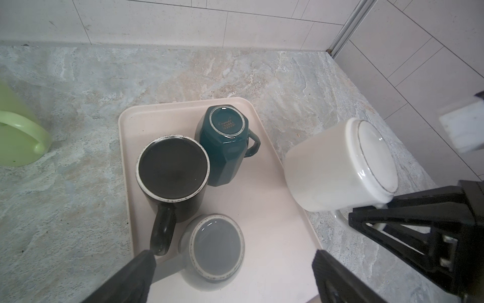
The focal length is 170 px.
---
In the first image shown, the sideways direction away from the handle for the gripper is right.
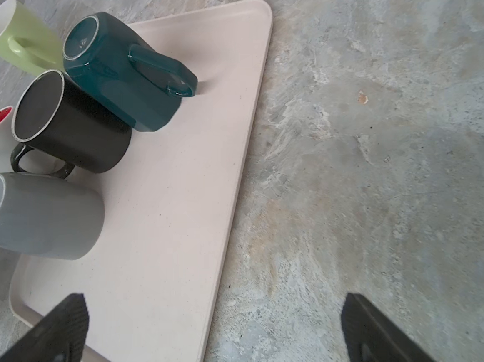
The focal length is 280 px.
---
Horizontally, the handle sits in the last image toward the left.
